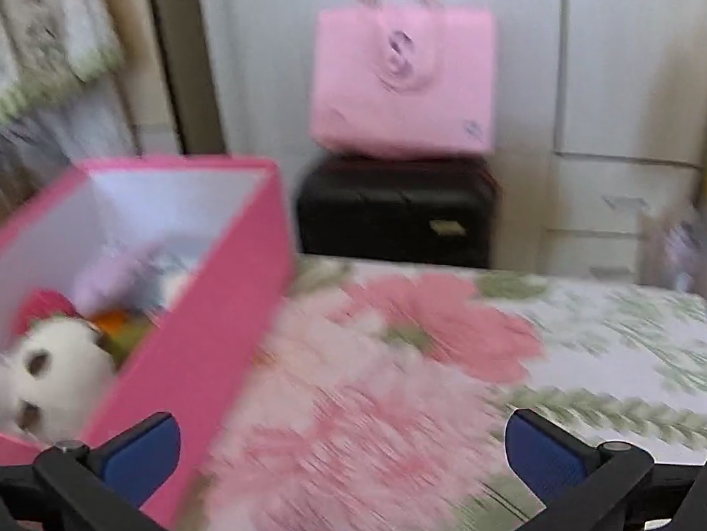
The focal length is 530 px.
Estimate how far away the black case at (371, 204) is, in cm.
91.8
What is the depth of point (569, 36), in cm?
83.2
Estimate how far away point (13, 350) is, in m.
0.38
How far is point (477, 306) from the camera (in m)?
0.42
